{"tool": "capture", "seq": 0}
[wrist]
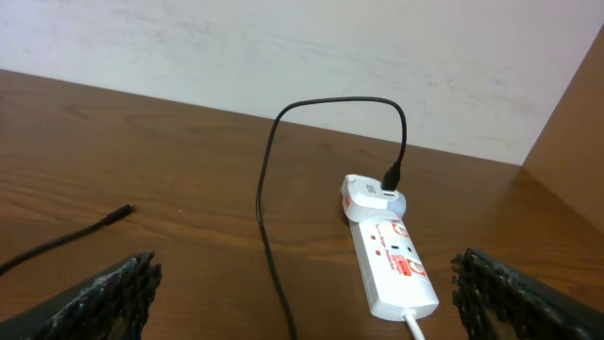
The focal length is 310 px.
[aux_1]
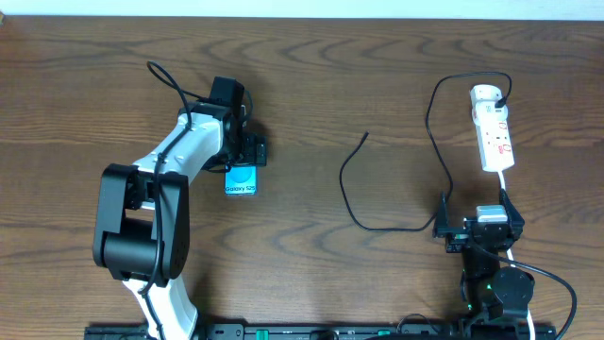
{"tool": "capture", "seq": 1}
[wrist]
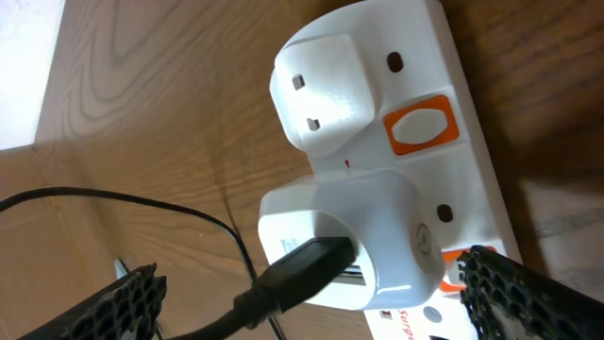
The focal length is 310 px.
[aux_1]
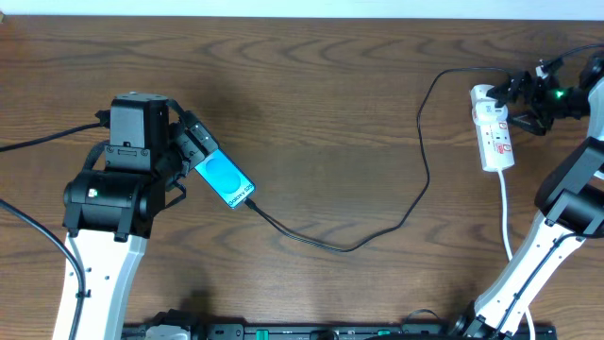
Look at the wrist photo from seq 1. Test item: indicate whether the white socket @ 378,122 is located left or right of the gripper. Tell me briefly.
In the photo, the white socket @ 378,122 is found to the right of the gripper.
